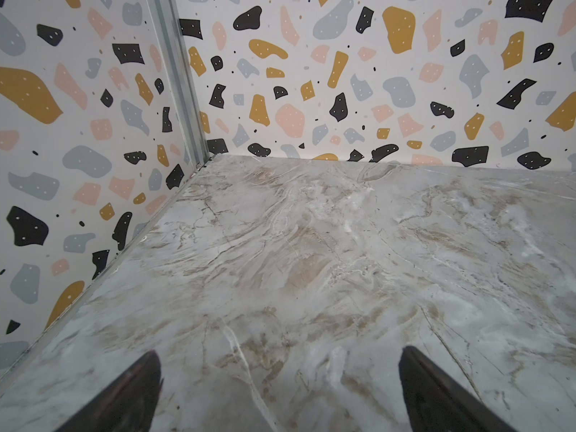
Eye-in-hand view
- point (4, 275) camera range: 9 inches
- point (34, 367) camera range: 7 inches
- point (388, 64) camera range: 16 inches
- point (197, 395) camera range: 7 inches
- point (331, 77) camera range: 16 inches
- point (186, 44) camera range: 16 inches
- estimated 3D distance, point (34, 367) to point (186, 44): 18 inches
